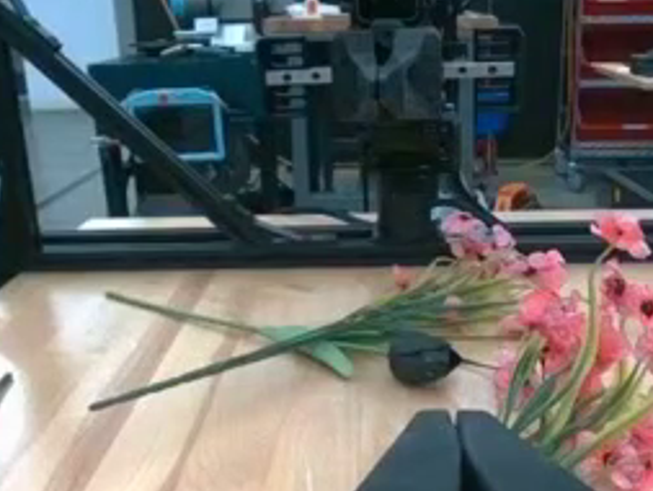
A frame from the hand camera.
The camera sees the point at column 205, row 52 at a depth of 8.8 feet.
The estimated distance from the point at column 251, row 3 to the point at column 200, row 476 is 8.0 feet.
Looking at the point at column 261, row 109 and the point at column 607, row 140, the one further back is the point at column 607, row 140.
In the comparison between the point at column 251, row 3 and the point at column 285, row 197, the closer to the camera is the point at column 251, row 3.
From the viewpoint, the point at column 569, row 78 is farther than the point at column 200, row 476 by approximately 12.9 feet.
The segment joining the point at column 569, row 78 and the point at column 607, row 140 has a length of 1.3 feet.
